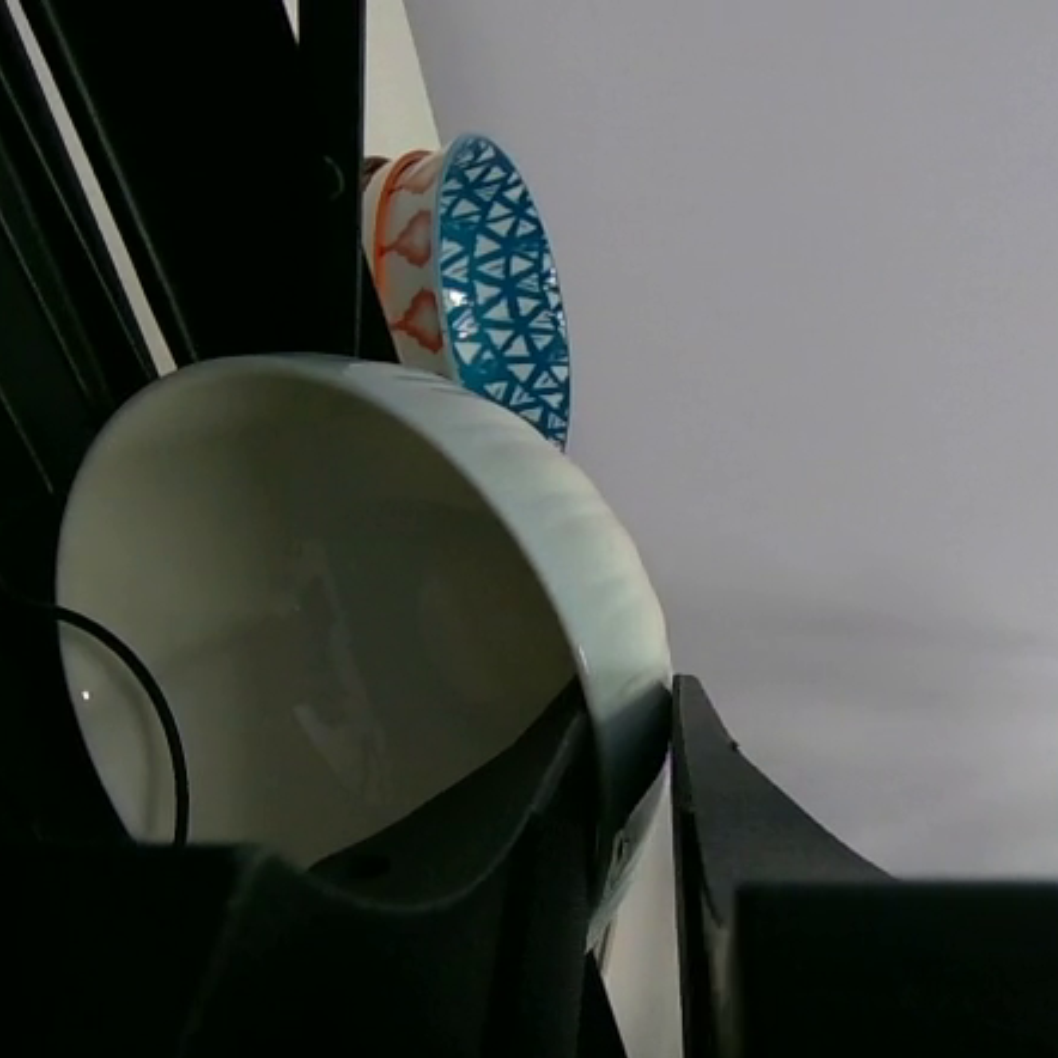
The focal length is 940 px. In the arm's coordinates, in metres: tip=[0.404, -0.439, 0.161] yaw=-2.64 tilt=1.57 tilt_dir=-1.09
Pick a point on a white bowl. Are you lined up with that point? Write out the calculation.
White bowl: pixel (355, 573)
Going straight down, the gripper lands at: (15, 765)
Error right in the image ≈ -0.008 m, ignoring height (the point only appears right of the landing spot because of the viewpoint)
Error up in the image ≈ 0.027 m
Image right, in the arm's axes = (cos(yaw), sin(yaw)) = (cos(-2.64), sin(-2.64)) = (-0.877, -0.481)
Image up, in the arm's axes = (-sin(yaw), cos(yaw)) = (0.481, -0.877)
Move = error right × image right + error up × image up = -0.008 × (-0.877, -0.481) + 0.027 × (0.481, -0.877) = (0.020, -0.020) m
Goal = tip + move = (0.404, -0.439) + (0.020, -0.020) = (0.424, -0.459) m
Length of the move = √(0.020² + (-0.020)²) = 0.028 m
Lined up (within 0.02 m)? 0.028 ≥ 0.02, so no
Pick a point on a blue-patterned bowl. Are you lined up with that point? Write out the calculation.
Blue-patterned bowl: pixel (458, 245)
Going straight down, the gripper lands at: (15, 765)
Error right in the image ≈ 0.048 m
Error up in the image ≈ 0.234 m
Image right, in the arm's axes = (cos(yaw), sin(yaw)) = (cos(-2.64), sin(-2.64)) = (-0.877, -0.481)
Image up, in the arm's axes = (-sin(yaw), cos(yaw)) = (0.481, -0.877)
Move = error right × image right + error up × image up = 0.048 × (-0.877, -0.481) + 0.234 × (0.481, -0.877) = (0.070, -0.228) m
Goal = tip + move = (0.404, -0.439) + (0.070, -0.228) = (0.474, -0.667) m
Length of the move = √(0.070² + (-0.228)²) = 0.239 m
Lined up (within 0.02 m)? 0.239 ≥ 0.02, so no
